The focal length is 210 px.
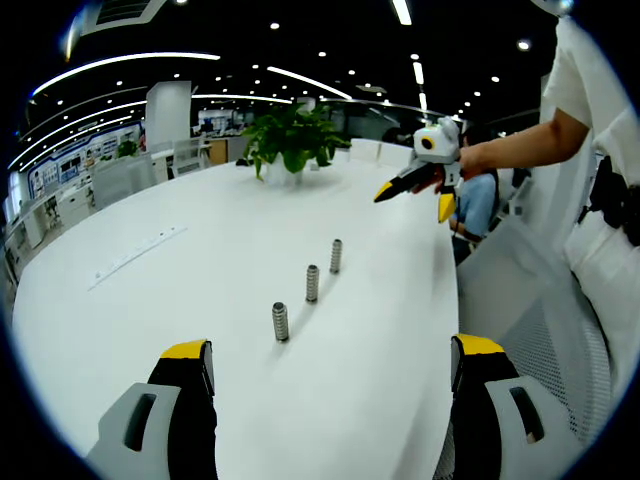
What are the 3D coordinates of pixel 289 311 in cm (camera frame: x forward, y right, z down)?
(26.6, -5.1, 9.1)

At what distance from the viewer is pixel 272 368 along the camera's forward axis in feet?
0.632

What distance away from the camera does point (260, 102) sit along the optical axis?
533.2 cm

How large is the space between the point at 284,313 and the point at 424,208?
2.063ft

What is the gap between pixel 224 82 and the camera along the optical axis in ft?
13.897

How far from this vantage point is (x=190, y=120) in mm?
4155

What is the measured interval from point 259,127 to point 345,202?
425 millimetres

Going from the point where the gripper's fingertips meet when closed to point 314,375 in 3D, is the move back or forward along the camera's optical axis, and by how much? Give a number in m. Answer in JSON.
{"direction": "forward", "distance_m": 0.076}

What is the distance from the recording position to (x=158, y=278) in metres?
0.275

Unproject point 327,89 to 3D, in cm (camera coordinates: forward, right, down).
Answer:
(501.3, -2.4, -448.0)

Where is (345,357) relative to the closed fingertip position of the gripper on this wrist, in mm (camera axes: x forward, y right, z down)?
(98, 16, 71)

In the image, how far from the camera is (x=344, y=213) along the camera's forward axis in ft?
1.826

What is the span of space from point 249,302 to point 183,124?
609.5 centimetres

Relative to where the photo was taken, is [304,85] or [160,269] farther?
[304,85]

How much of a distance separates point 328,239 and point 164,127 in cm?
582.2

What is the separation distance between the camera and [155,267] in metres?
0.296

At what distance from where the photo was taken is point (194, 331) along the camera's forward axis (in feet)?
0.695

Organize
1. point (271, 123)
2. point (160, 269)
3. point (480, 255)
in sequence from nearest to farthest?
point (160, 269), point (480, 255), point (271, 123)

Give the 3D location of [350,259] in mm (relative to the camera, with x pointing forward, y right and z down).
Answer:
(381, 40, 30)

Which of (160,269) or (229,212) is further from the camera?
(229,212)

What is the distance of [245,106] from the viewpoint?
17.133ft

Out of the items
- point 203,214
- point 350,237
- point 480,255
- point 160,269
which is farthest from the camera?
point 203,214

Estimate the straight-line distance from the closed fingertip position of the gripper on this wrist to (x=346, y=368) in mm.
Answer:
118

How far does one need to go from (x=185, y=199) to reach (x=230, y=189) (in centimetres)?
16.9

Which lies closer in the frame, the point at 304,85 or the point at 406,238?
the point at 406,238

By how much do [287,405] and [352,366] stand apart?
8.4 cm

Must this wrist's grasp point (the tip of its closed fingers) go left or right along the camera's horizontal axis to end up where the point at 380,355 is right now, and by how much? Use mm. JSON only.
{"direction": "right", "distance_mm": 57}
